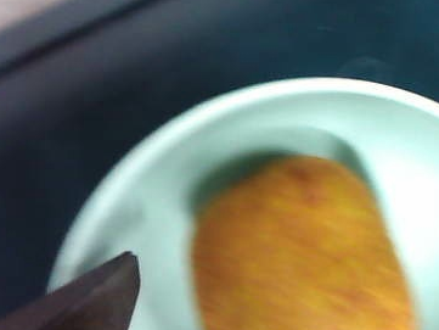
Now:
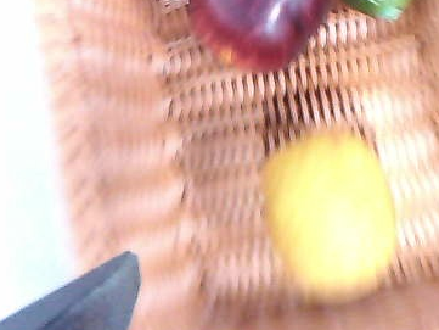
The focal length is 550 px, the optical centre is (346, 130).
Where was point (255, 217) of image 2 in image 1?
out of view
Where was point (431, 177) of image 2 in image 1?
out of view
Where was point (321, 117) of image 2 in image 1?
out of view
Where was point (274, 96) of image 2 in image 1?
out of view
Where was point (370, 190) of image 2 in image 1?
out of view
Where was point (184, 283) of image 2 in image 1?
out of view
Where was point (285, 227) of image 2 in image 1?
out of view
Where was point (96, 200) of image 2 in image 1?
out of view
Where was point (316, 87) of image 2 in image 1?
out of view
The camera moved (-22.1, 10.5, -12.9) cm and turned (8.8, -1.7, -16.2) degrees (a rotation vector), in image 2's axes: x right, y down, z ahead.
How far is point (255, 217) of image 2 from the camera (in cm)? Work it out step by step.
In image 1: out of view, so can't triangulate
Estimated depth ≈ 26.8 cm
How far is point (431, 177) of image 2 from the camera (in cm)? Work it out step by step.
In image 1: out of view, so can't triangulate
Estimated depth ≈ 27.6 cm
